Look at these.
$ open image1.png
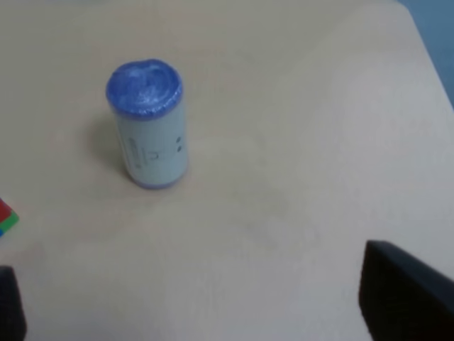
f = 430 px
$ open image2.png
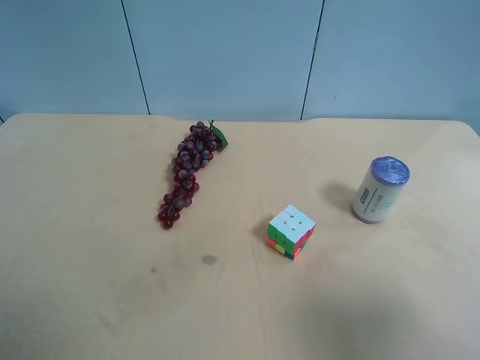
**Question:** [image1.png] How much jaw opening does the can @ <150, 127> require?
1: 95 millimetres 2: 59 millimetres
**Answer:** 2: 59 millimetres

